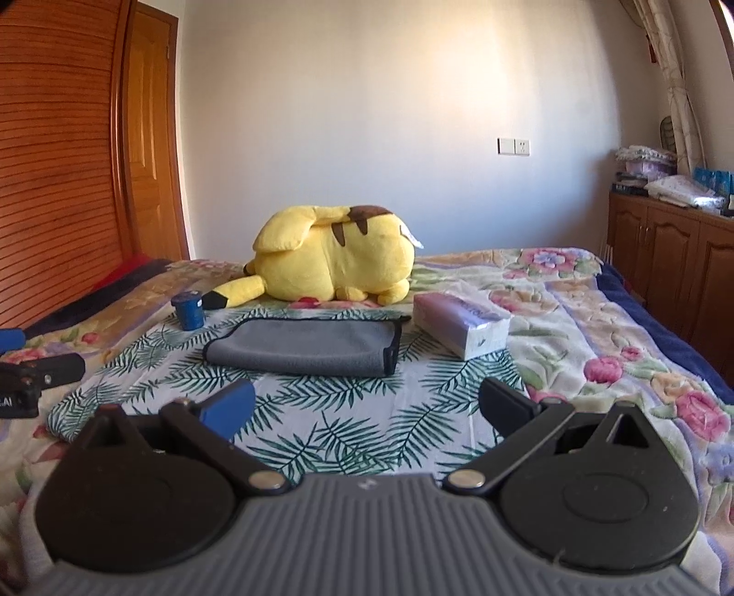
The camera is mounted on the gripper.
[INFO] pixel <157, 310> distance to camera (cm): 71.5
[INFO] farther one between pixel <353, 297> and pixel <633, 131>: pixel <633, 131>
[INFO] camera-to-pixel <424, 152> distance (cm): 158.5
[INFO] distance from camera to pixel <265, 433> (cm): 34.8
